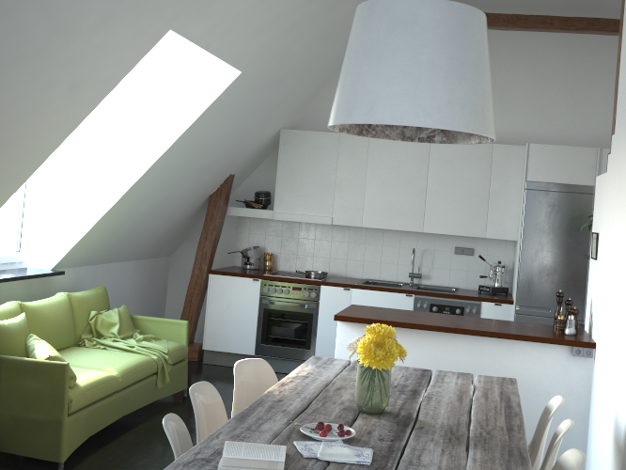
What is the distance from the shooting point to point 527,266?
7512 millimetres

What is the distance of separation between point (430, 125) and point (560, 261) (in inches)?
188

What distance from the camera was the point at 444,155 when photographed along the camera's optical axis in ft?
26.1

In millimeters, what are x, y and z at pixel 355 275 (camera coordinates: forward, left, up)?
(8626, -443, -420)

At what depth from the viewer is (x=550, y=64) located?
8180 mm

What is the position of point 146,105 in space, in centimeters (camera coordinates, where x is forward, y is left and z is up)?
(645, 129, 100)

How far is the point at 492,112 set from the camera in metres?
3.32

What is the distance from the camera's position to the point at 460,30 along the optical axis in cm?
316

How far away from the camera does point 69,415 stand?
497cm

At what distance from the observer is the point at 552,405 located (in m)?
4.10

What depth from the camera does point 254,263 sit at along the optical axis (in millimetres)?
8630

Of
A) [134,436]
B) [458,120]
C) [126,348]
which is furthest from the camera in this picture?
[126,348]

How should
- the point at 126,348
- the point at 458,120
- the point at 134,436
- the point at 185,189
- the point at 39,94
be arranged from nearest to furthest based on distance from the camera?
the point at 458,120
the point at 39,94
the point at 134,436
the point at 126,348
the point at 185,189

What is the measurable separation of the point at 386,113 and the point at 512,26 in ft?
17.1

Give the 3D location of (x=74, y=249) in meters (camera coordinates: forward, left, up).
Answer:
(6.67, 1.87, -0.11)

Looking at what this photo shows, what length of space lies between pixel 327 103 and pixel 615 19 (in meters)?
2.96

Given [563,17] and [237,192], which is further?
[237,192]

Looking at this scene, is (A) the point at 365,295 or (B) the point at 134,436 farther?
(A) the point at 365,295

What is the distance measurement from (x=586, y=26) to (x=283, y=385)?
5.37 m

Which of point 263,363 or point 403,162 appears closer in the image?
point 263,363

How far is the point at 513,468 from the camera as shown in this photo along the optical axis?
288 cm

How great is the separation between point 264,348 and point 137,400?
2.19 m

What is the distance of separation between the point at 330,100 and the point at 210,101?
254 cm
